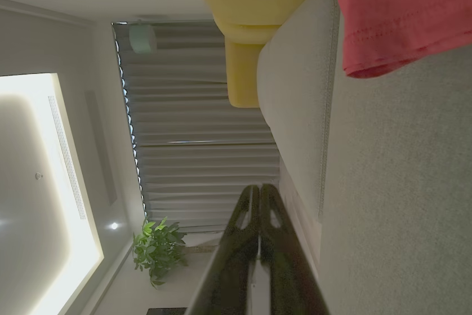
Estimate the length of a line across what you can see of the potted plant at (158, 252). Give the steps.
Actual size ~ 58.5 cm
Edges: (134, 255), (183, 250)
Size in the image = sqrt((183 - 134)**2 + (255 - 250)**2) = 49 px
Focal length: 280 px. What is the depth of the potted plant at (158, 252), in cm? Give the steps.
Distance from the camera = focal length * actual size / size in the image = 280 * 58.5 / 49 = 334.3 cm
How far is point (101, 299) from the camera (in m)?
3.084
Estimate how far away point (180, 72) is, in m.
3.483
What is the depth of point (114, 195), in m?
3.845
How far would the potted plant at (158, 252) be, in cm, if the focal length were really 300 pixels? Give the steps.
Distance from the camera = focal length * actual size / size in the image = 300 * 58.5 / 49 = 358.2 cm
